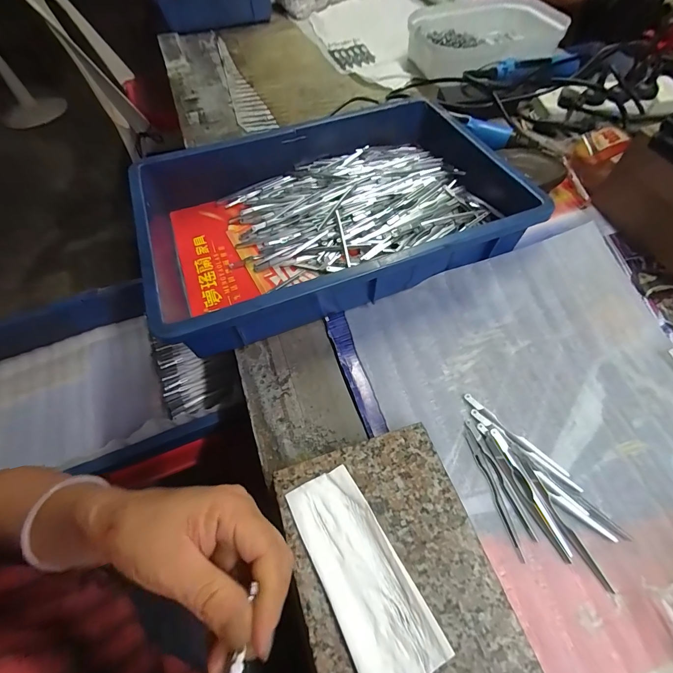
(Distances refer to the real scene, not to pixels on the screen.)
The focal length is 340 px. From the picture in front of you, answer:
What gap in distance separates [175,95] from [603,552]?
0.969 m

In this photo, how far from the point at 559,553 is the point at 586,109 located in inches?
25.63

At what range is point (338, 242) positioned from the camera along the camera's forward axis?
0.420 meters

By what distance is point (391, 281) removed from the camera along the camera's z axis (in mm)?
363

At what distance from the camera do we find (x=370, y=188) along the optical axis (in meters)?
0.465

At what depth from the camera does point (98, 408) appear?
0.538m

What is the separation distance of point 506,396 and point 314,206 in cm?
33.1

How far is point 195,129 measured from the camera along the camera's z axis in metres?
0.629

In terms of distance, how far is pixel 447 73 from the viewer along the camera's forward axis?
64.0 cm

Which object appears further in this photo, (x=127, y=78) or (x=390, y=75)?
(x=127, y=78)

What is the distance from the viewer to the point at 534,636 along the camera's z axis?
0.238 meters

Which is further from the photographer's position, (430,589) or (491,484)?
(491,484)

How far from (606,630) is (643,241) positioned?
16.79 inches

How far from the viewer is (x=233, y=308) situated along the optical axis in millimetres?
304

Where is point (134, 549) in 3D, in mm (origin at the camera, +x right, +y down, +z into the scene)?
(-111, 118, 188)

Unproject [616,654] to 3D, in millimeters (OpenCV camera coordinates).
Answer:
(194, 220, 235)

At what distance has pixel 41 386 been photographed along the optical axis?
54.9cm

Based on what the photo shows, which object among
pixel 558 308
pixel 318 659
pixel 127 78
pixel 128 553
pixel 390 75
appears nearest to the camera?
pixel 128 553

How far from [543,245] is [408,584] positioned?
0.364 meters

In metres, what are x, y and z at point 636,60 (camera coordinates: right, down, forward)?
(0.484, -0.445, 0.548)

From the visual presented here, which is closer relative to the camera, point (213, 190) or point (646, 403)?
point (646, 403)

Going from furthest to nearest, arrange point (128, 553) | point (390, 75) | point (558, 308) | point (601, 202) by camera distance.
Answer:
point (390, 75), point (601, 202), point (558, 308), point (128, 553)

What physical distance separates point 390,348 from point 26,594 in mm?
353
